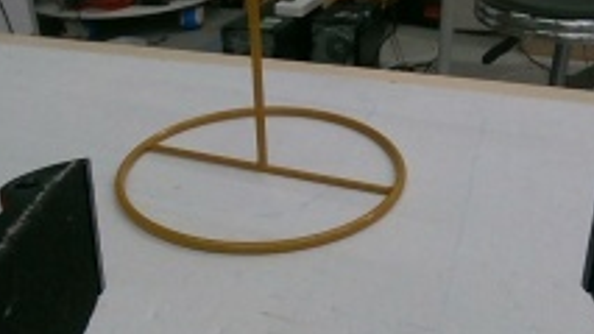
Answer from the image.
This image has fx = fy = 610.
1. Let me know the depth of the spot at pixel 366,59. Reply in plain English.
Along the camera's viewing axis, the spot at pixel 366,59 is 1909 millimeters out.
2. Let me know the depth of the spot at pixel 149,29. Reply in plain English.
Along the camera's viewing axis, the spot at pixel 149,29 is 2917 millimeters out.
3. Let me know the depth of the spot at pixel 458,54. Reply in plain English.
Along the camera's viewing axis, the spot at pixel 458,54 is 2479 millimeters out.
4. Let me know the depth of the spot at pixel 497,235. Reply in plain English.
Along the camera's viewing axis, the spot at pixel 497,235 is 282 millimeters out.
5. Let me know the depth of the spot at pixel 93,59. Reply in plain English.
Along the camera's viewing axis, the spot at pixel 93,59 is 529 millimeters out.
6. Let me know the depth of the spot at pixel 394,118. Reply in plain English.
Along the camera's viewing axis, the spot at pixel 394,118 is 401 millimeters out.
